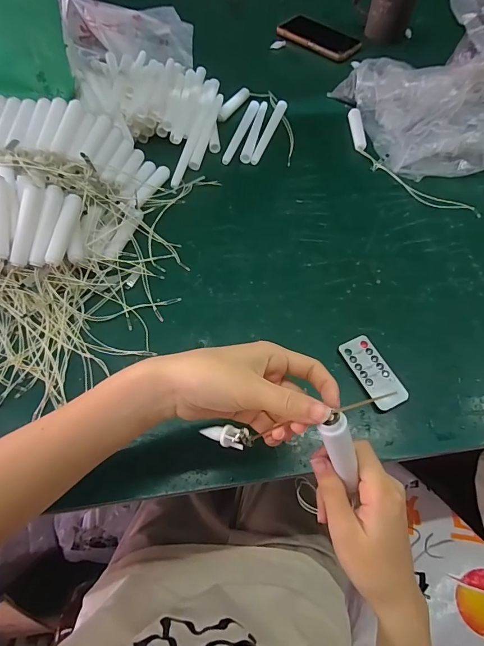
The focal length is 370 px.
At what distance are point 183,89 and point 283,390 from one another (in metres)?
0.60

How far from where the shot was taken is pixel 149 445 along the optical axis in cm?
39.0

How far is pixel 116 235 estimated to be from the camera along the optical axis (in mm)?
490

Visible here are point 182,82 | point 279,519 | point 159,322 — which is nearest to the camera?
point 159,322

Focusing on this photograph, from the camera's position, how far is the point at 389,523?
25.3 cm

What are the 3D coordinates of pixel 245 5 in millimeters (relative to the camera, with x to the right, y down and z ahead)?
(9, -748, 875)

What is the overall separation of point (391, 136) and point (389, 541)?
59.5 cm

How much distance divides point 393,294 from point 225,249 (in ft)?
0.74

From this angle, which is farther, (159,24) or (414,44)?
(414,44)

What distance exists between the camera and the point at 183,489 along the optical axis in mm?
355

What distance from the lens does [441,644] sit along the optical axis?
481 mm

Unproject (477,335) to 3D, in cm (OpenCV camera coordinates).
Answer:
(27.7, 1.4, 43.7)

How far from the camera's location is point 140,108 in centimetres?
54.7

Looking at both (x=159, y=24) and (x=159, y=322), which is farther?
(x=159, y=24)

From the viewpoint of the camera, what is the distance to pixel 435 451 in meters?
0.37

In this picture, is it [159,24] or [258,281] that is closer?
[258,281]

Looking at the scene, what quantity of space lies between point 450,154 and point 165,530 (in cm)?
73.7

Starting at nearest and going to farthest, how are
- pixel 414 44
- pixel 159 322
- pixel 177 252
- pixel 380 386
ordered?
pixel 380 386, pixel 159 322, pixel 177 252, pixel 414 44

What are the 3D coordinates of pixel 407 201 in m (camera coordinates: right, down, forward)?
(0.243, -0.178, 0.545)

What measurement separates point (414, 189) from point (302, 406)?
461 millimetres

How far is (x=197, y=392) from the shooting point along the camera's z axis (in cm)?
24.7

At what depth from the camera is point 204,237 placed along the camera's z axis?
0.51 metres

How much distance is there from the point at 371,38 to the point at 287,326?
737 mm
